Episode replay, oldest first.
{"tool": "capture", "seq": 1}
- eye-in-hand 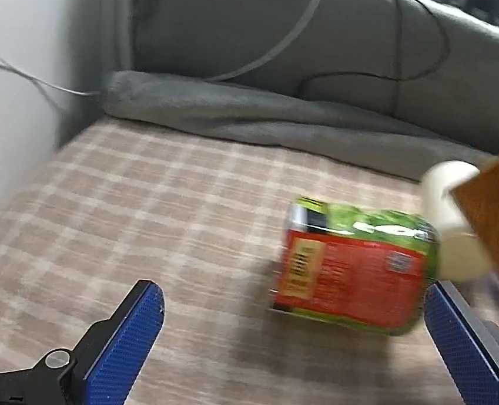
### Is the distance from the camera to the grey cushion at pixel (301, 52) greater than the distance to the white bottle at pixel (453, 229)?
yep

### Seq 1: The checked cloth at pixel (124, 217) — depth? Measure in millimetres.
around 292 mm

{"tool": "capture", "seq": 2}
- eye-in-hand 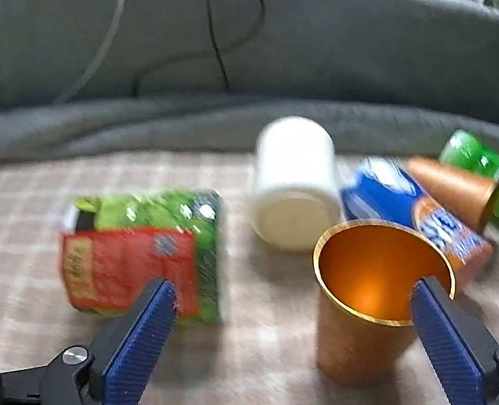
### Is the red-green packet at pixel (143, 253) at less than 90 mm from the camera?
nope

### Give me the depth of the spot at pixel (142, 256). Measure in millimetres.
around 189 mm

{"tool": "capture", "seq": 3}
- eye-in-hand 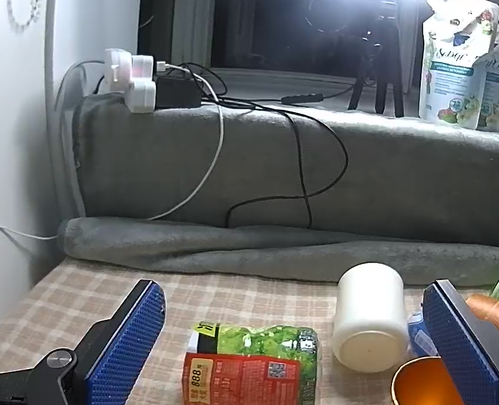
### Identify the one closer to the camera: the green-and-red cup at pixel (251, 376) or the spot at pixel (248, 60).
the green-and-red cup at pixel (251, 376)

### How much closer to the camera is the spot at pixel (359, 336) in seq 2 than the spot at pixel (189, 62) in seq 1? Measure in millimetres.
266 mm

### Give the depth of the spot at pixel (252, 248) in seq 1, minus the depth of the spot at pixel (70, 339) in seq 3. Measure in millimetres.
-46 mm

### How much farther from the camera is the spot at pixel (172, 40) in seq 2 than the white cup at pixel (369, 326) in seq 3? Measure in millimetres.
79 mm

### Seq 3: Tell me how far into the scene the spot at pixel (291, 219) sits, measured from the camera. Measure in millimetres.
around 472 mm

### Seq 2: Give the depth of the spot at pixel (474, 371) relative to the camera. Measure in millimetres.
around 64 mm

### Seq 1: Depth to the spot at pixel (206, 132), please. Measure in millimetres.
around 397 mm

